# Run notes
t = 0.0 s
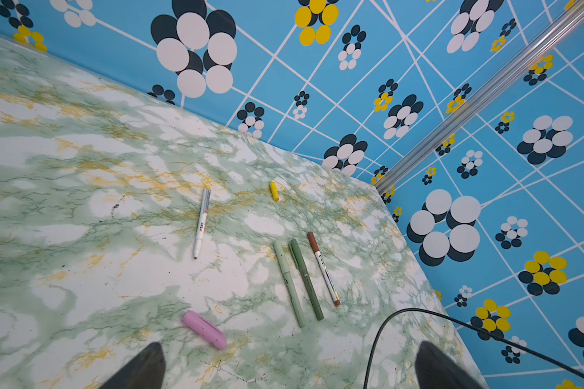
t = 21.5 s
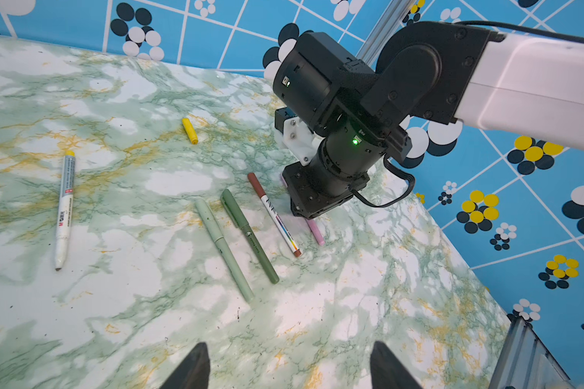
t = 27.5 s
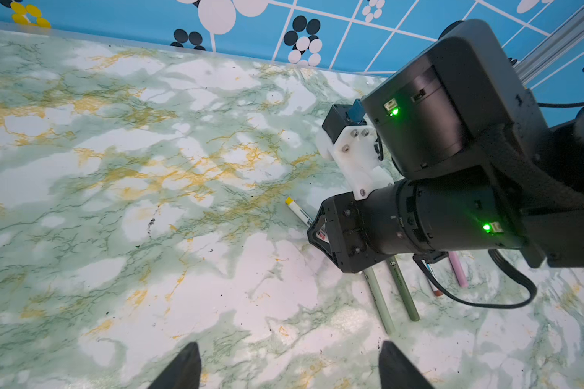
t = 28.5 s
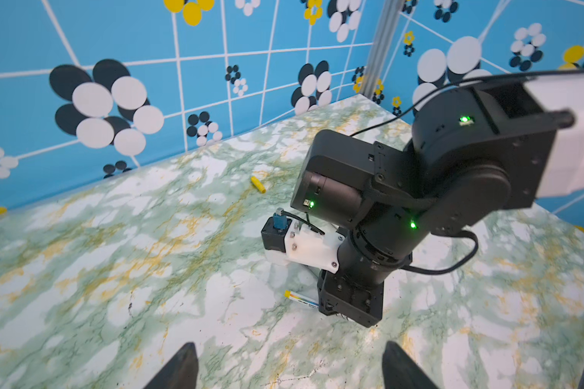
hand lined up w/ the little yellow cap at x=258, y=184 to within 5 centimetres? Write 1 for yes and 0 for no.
0
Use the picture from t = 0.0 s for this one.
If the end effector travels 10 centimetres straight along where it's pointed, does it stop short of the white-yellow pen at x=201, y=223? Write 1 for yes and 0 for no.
1
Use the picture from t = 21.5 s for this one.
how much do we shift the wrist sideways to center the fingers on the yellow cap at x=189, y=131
Left by 14.5 centimetres
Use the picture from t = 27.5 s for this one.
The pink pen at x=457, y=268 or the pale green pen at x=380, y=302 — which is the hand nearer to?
The pale green pen
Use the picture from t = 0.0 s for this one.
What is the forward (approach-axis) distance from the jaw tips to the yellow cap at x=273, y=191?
42.7 centimetres
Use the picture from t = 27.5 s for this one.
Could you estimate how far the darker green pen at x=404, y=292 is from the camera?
32.8 centimetres
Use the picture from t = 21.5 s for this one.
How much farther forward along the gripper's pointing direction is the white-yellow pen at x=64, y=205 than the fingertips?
16.8 centimetres
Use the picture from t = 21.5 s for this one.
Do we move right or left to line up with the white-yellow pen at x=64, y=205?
Left
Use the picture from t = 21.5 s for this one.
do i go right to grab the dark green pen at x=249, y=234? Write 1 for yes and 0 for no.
0
